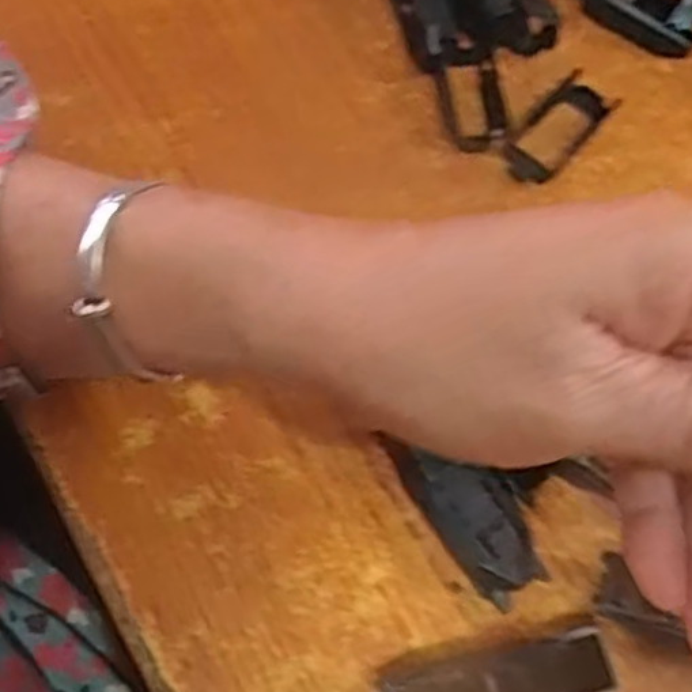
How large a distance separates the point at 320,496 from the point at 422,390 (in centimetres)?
10.0

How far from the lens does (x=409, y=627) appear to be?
0.28 m

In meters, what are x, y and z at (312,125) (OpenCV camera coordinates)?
(-0.013, -0.082, 0.341)

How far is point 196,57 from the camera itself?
34.3 cm

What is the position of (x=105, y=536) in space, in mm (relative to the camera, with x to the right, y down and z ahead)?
(-72, 57, 269)

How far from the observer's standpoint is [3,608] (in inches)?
15.19

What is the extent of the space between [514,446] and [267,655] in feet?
0.37

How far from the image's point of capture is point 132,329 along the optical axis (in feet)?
0.74

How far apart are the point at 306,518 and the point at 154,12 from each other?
200 mm

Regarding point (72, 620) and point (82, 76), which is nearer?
point (82, 76)

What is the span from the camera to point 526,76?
1.201ft

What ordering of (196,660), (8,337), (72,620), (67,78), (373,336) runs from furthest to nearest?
(72,620)
(67,78)
(196,660)
(8,337)
(373,336)

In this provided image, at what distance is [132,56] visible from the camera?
13.22 inches

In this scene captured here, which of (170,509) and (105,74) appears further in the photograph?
(105,74)

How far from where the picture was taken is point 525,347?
0.632 ft

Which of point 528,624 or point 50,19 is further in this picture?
point 50,19

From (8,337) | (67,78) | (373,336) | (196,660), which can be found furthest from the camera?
(67,78)

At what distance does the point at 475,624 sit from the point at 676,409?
115 millimetres

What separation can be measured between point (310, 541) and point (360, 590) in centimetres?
2.1

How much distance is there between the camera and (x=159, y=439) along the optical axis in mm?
285

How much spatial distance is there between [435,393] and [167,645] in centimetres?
12.1

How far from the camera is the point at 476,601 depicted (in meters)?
0.28

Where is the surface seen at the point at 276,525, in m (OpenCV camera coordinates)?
(-0.022, 0.055, 0.282)
